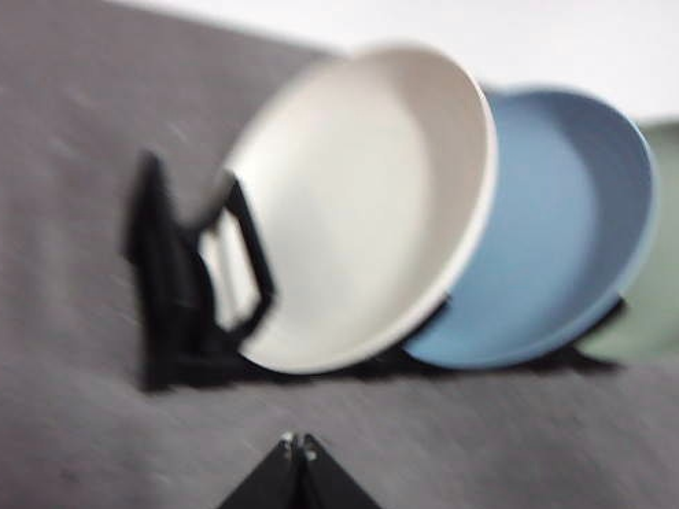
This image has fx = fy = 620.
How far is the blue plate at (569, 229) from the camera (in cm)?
39.9
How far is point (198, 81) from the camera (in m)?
0.604
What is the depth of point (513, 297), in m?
0.404
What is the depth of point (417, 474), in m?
0.394
